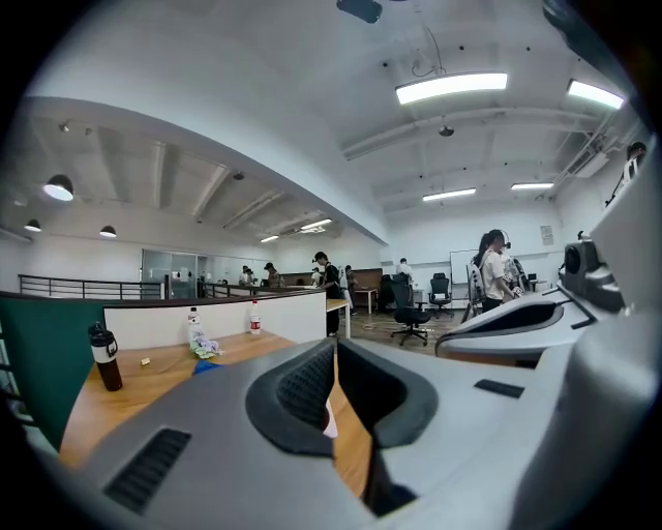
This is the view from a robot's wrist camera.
Input: Report the depth value at the spot at pixel (367, 149). Report lengths in feet. Number only.
Output: 7.8
Input: The spot at pixel (430, 322) and the spot at pixel (371, 347): which is further from the camera?
Output: spot at pixel (430, 322)
Input: The spot at pixel (441, 322) closer than the spot at pixel (218, 293)? Return a boolean.
Output: true
